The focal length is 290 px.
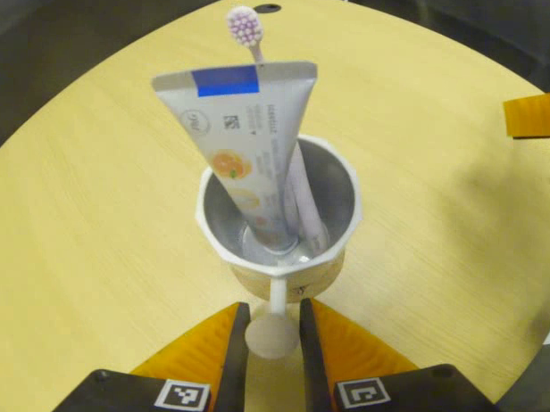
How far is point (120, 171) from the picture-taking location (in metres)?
0.27

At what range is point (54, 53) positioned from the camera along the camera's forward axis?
342mm

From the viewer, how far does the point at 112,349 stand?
0.628 ft

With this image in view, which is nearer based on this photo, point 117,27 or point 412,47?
point 412,47

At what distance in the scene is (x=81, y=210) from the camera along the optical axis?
253 millimetres

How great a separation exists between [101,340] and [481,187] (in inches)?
15.39

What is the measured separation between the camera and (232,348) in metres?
0.10

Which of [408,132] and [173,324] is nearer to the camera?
[173,324]

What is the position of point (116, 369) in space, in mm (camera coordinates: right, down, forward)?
(-136, 165, 182)

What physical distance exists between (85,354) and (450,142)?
0.43m

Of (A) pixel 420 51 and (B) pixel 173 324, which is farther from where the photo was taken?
(A) pixel 420 51

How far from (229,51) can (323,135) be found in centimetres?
21.4

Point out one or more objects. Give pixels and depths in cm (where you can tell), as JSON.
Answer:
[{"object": "wooden table", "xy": [74, 202], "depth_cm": 25.8}, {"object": "white cup", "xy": [338, 201]}, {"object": "toothbrush", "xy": [245, 28]}, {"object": "round knob", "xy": [270, 333]}, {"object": "toothpaste tube", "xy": [239, 132]}]

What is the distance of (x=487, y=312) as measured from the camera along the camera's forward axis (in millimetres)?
177

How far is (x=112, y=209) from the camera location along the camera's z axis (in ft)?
0.82

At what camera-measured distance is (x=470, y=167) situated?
0.24 metres

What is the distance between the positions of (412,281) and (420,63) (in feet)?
1.05

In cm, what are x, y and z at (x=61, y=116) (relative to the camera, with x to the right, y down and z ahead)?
(-32.7, -15.0, 32.6)
